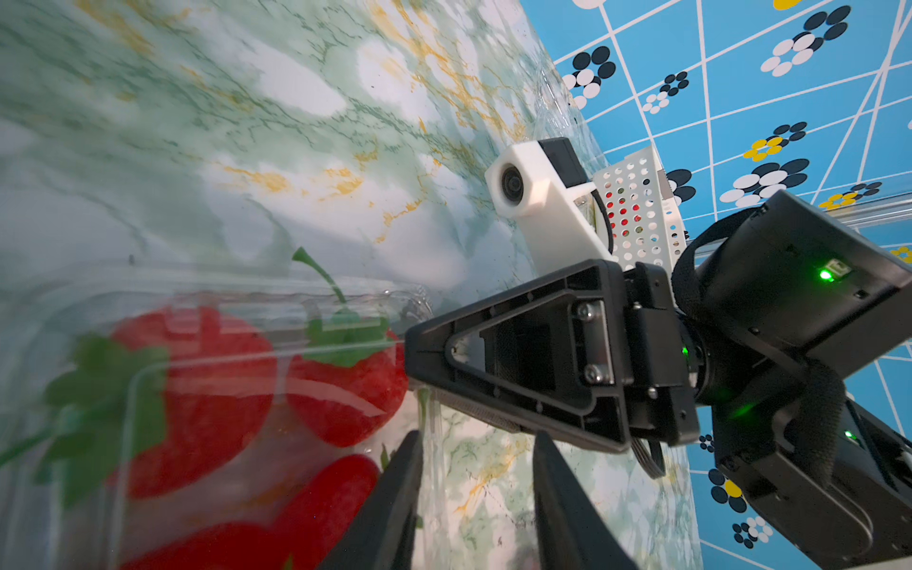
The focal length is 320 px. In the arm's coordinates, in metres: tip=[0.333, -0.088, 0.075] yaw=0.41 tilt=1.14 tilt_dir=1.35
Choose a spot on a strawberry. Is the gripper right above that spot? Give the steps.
Strawberry: at (311, 525)
Going straight down, the gripper lands at: (354, 434)
Gap right in the image ≈ -0.016 m
Gap up in the image ≈ -0.025 m
Image right, in the arm's axes = (cos(yaw), sin(yaw)) = (cos(0.41), sin(0.41)) = (0.917, 0.399)
Image up, in the arm's axes = (-sin(yaw), cos(yaw)) = (-0.399, 0.917)
Move = gap right × image right + gap up × image up = -0.016 × (0.917, 0.399) + (-0.025) × (-0.399, 0.917) = (-0.005, -0.029) m
Goal = tip + move = (0.333, -0.088) + (-0.005, -0.029) = (0.328, -0.117) m
Length of the move = √((-0.005)² + (-0.029)²) = 0.029 m
Lined up (within 0.02 m)? 0.029 ≥ 0.02, so no
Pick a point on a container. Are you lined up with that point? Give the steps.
Container: at (188, 393)
Going straight down, the gripper lands at: (354, 434)
Gap right in the image ≈ -0.057 m
Gap up in the image ≈ 0.014 m
Image right, in the arm's axes = (cos(yaw), sin(yaw)) = (cos(0.41), sin(0.41)) = (0.917, 0.399)
Image up, in the arm's axes = (-sin(yaw), cos(yaw)) = (-0.399, 0.917)
Move = gap right × image right + gap up × image up = -0.057 × (0.917, 0.399) + 0.014 × (-0.399, 0.917) = (-0.058, -0.010) m
Goal = tip + move = (0.333, -0.088) + (-0.058, -0.010) = (0.275, -0.098) m
Length of the move = √((-0.058)² + (-0.010)²) = 0.059 m
Lined up (within 0.02 m)? 0.059 ≥ 0.02, so no
